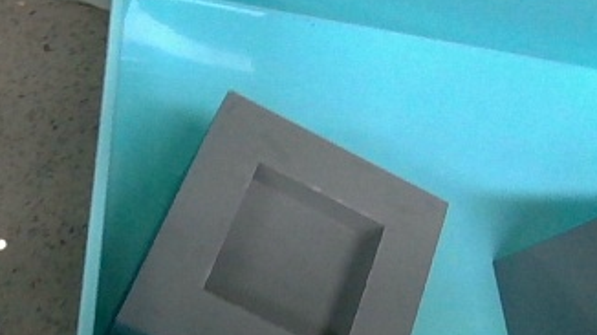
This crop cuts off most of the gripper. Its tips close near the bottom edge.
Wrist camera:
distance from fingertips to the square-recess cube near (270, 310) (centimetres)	13.5
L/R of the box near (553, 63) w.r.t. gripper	right
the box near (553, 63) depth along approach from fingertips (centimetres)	31.5
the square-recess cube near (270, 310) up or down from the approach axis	down
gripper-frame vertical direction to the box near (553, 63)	down
